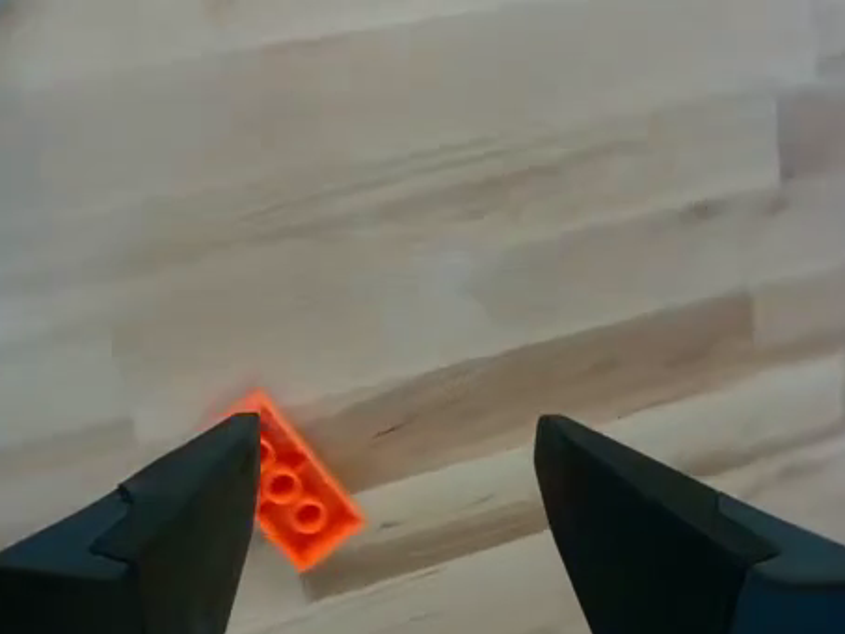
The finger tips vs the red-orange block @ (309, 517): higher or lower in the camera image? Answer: Higher.
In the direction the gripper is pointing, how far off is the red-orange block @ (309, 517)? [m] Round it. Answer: About 0.10 metres.
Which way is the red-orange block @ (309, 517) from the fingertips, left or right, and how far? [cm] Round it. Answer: 3 centimetres to the left.
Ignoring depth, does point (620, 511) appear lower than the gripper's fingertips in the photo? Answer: Yes.
